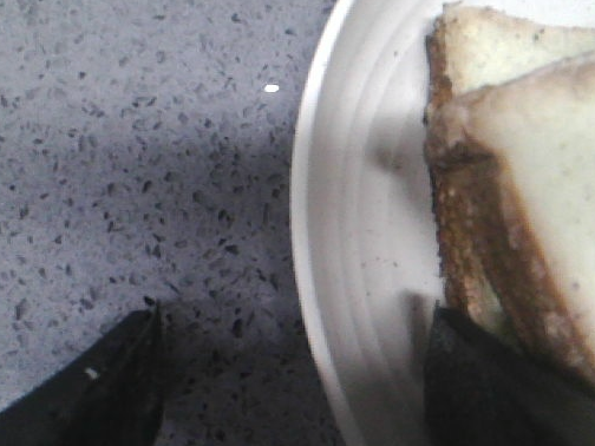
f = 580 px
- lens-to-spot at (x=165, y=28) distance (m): 0.14
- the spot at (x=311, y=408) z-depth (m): 0.13
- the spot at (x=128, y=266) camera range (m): 0.13
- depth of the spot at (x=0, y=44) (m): 0.13
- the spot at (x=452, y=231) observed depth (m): 0.13
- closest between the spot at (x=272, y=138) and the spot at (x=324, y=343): spot at (x=324, y=343)
